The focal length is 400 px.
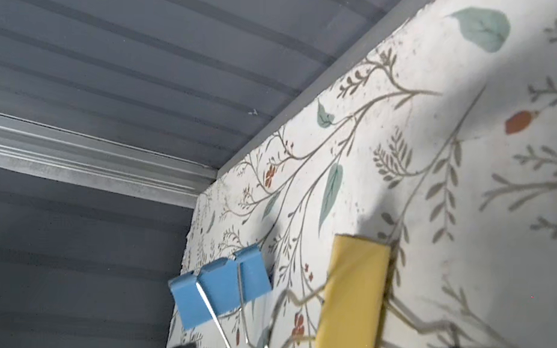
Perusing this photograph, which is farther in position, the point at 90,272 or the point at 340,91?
the point at 90,272

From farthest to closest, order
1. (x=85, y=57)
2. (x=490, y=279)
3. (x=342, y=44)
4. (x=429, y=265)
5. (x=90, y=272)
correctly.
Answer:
(x=90, y=272) → (x=85, y=57) → (x=342, y=44) → (x=429, y=265) → (x=490, y=279)

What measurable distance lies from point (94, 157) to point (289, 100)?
288 mm

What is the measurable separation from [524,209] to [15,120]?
1.686ft

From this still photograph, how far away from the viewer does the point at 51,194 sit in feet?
1.667

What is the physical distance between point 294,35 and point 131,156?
32.7cm

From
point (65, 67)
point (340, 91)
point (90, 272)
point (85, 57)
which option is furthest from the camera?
point (90, 272)

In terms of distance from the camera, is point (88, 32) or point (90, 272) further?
point (90, 272)

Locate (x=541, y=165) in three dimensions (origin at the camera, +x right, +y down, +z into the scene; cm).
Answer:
(6.4, -0.2, 9.2)

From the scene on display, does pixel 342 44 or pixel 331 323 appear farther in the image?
pixel 342 44

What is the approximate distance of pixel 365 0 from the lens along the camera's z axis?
0.696 feet

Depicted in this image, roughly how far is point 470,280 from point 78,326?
489mm

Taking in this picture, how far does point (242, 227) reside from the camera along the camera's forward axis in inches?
12.39

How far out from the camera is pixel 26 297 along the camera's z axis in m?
0.480

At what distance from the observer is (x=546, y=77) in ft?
0.308

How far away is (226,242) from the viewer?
346 millimetres

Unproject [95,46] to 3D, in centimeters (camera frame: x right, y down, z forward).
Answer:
(-13.1, -8.8, 30.3)

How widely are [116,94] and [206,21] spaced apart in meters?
0.156

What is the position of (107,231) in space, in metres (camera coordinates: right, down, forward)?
(-0.203, 0.062, 0.522)

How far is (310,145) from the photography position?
22.8 cm

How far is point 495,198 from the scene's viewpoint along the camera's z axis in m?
0.103

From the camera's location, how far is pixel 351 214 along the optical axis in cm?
17.1

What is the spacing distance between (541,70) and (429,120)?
4.2 cm
